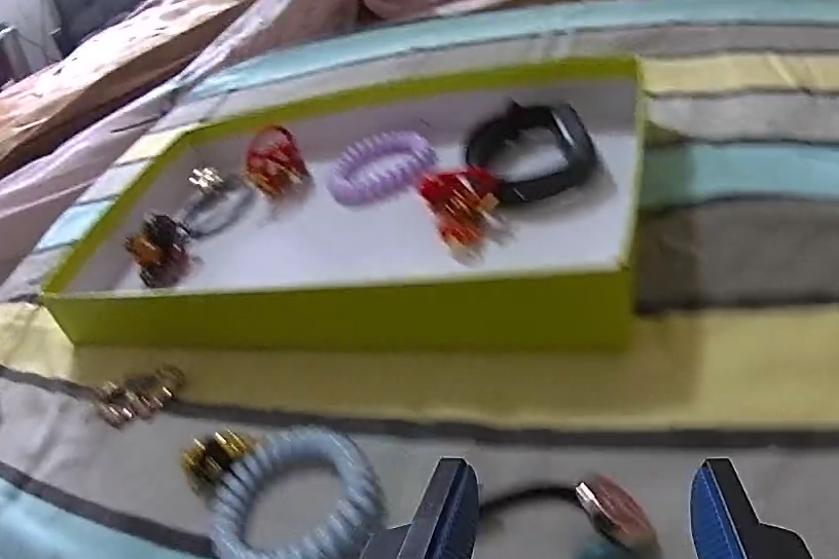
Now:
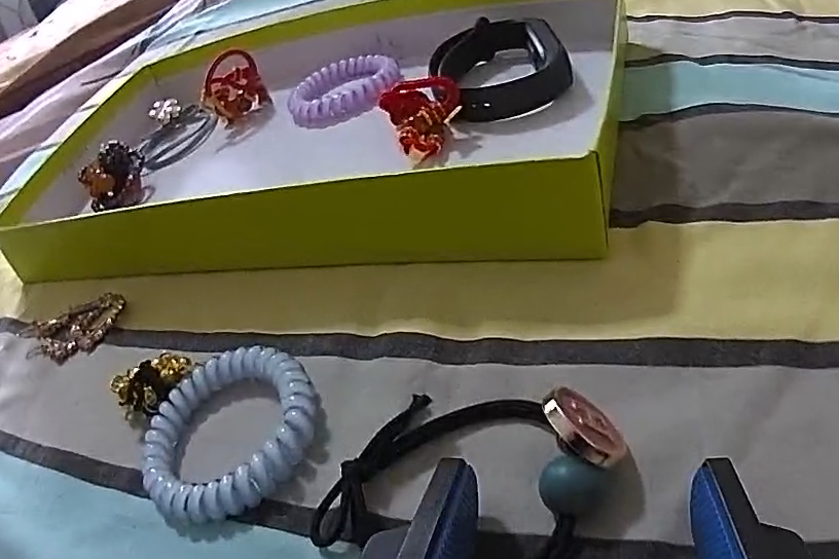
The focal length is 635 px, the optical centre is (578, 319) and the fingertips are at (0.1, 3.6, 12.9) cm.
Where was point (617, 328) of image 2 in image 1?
[642, 417]
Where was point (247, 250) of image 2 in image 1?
[300, 334]
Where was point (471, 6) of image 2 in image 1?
[500, 88]
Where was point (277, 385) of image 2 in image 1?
[337, 466]
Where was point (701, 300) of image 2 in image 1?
[717, 389]
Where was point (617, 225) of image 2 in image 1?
[641, 316]
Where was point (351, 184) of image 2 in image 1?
[400, 284]
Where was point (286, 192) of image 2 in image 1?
[339, 288]
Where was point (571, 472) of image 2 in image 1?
[603, 552]
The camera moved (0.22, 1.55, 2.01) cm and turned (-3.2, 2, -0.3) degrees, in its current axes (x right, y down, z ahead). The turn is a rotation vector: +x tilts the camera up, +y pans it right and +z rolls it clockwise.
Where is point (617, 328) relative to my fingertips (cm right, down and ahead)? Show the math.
Same point in image 1: (642, 417)
Lens distortion: small
Without the rotation = (642, 417) rotated by (3.2, -2, 0.3) degrees = (619, 381)
Parallax in y = 381 - 328 = 53 px
Pixels from centre = 381 - 319 = 62 px
Depth = (focal length * move down - pixels from centre * move ahead) / parallax = (635 * 1.55 - 62 * 2.01) / 53 = (984.25 - 124.62) / 53 = 859.63 / 53 = 16.2 cm
Right of the camera = (x - centre x) * depth / focal length = (617 - 578) * 16.2 / 635 = 1.0 cm
Down from the camera = (y - centre y) * depth / focal length = (328 - 319) * 16.2 / 635 = 0.2 cm
Offset = (right, down, depth) - fingertips = (1.0, 0.2, 16.2) - (0.1, 3.6, 12.9) = (0.9, -3.4, 3.3) cm
Between the fingers? no
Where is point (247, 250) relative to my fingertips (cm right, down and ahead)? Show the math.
Same point in image 1: (300, 334)
Lens distortion: too large to triangulate
Estimated depth: about 18.3 cm
Right of the camera: about -10.6 cm
Down from the camera: about -2.2 cm
Offset = (right, down, depth) - fingertips = (-10.6, -2.2, 18.3) - (0.1, 3.6, 12.9) = (-10.7, -5.8, 5.4) cm
Between the fingers? no
